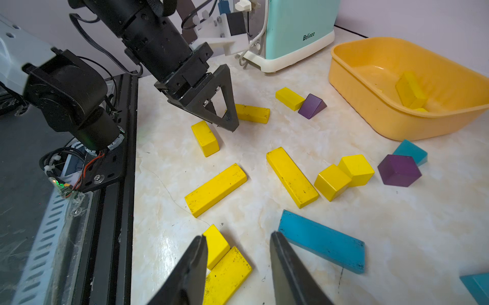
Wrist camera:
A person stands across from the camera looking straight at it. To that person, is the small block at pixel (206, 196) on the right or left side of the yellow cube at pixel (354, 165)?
Right.
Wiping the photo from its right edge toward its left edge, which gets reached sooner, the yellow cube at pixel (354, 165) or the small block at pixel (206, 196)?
The yellow cube.
